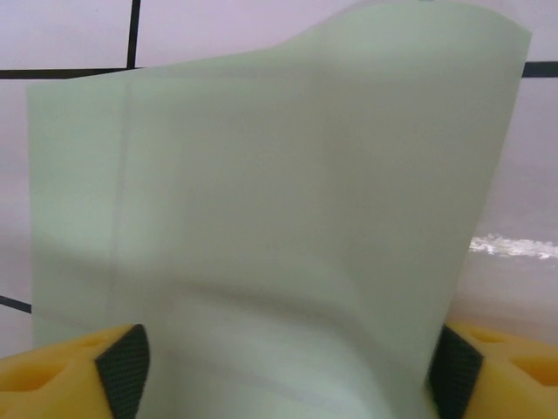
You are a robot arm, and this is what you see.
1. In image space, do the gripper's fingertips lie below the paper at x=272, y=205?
Yes.
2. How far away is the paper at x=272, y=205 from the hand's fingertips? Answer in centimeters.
I'd put it at 4.1 cm.
